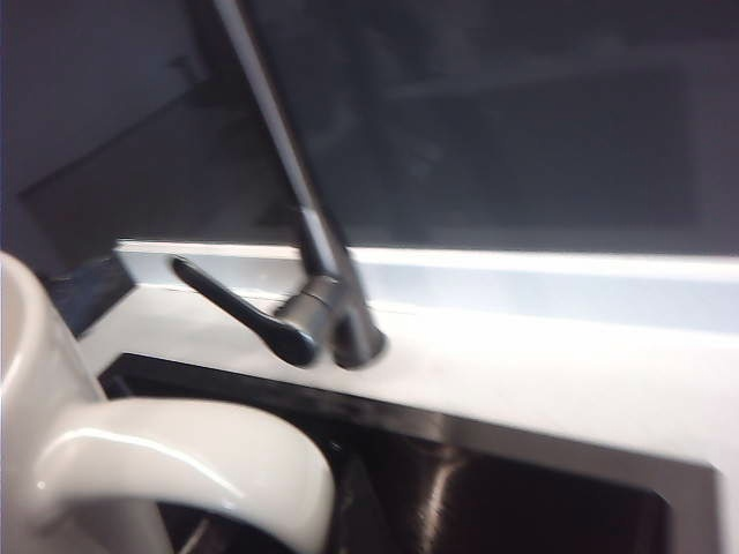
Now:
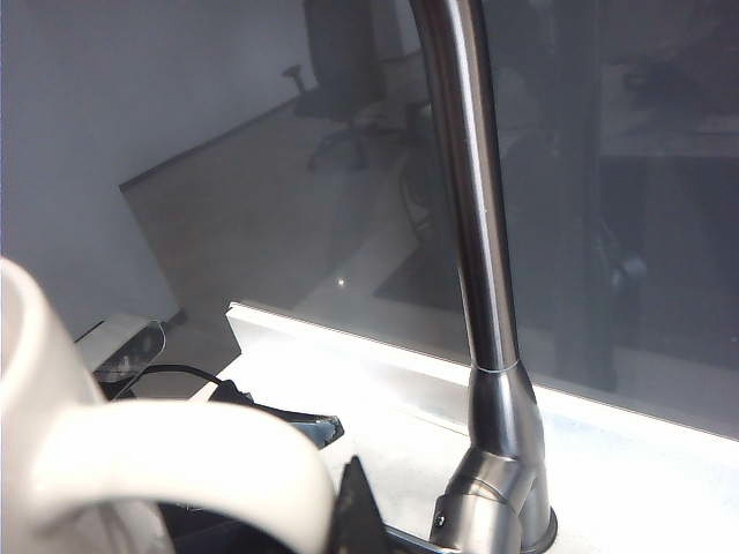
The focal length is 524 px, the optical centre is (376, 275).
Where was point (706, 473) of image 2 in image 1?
[478, 283]
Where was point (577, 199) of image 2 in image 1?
[355, 84]
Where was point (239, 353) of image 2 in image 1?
[130, 286]
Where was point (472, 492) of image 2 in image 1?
[301, 302]
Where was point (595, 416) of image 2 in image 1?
[405, 260]
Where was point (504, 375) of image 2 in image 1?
[311, 211]
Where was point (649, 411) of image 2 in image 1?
[440, 248]
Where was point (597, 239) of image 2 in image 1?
[375, 114]
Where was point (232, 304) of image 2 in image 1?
[117, 240]
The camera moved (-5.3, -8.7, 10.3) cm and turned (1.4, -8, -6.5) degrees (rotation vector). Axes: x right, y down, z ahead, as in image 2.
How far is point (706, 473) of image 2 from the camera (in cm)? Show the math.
In image 1: (478, 283)
Lens distortion: small
Corrected for the turn = (478, 283) rotated by (-1.4, 8, 6.5) degrees = (554, 313)
Parallax in y = 313 - 473 = -160 px
Pixels from centre = 313 - 275 = 38 px
Depth = (focal length * move down - pixels from centre * move ahead) / parallax = (524 * (-8.7) - 38 * 10.3) / (-160) = (-4558.8 - 391.4) / (-160) = -4950.2 / (-160) = 30.9 cm
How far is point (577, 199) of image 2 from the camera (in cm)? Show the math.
In image 1: (355, 84)
Lens distortion: small
Corrected for the turn = (355, 84) rotated by (-1.4, 8, 6.5) degrees = (449, 100)
Parallax in x = 449 - 577 = -128 px
Pixels from centre = 449 - 376 = 73 px
Depth = (focal length * move right - pixels from centre * move ahead) / parallax = (524 * (-5.3) - 73 * 10.3) / (-128) = (-2777.2 - 751.9) / (-128) = -3529.1 / (-128) = 27.6 cm
